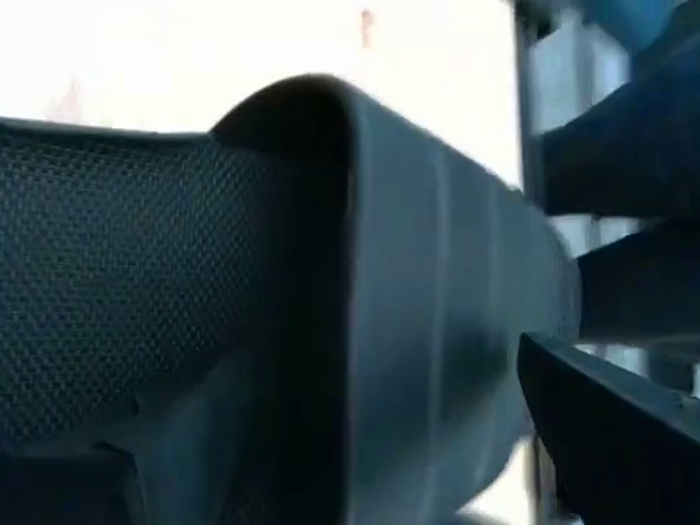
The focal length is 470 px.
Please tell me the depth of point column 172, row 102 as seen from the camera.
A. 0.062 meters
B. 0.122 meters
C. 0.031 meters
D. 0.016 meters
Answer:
B
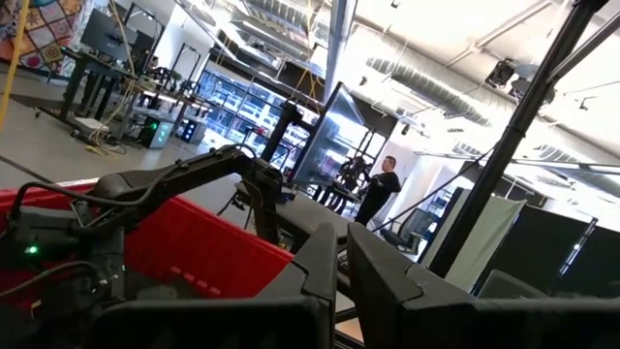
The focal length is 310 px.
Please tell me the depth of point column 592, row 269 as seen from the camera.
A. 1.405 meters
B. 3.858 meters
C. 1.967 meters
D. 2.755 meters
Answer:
D
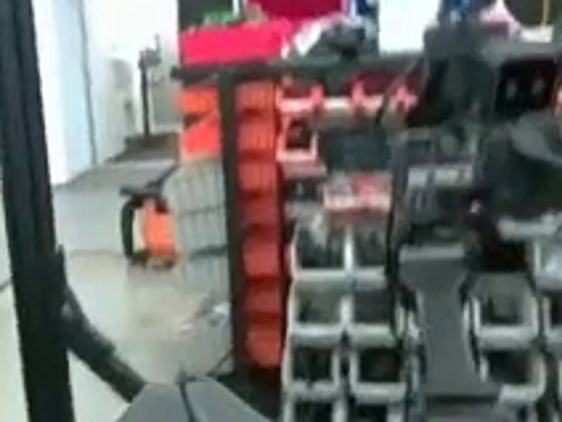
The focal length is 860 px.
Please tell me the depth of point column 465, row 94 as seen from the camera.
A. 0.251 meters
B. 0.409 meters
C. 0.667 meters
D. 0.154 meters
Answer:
C
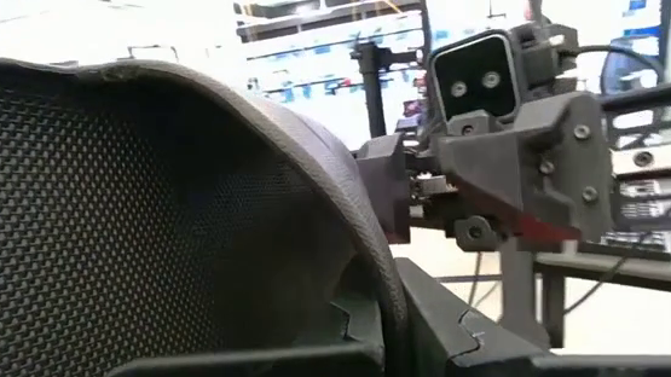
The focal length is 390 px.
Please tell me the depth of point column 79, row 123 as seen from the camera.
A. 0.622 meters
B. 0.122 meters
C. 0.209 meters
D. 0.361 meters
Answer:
B
